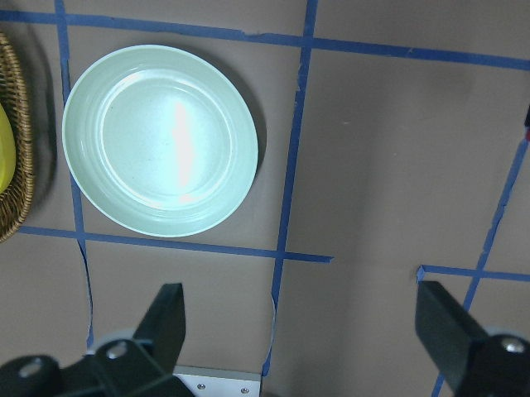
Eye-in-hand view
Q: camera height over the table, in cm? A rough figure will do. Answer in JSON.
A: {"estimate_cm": 40}
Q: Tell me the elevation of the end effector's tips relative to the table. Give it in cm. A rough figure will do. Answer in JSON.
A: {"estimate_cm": 27}
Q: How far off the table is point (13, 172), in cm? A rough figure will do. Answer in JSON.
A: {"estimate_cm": 2}
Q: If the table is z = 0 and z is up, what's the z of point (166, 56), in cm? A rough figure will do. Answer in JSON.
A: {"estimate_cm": 2}
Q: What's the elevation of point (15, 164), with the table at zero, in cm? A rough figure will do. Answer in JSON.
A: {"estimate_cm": 2}
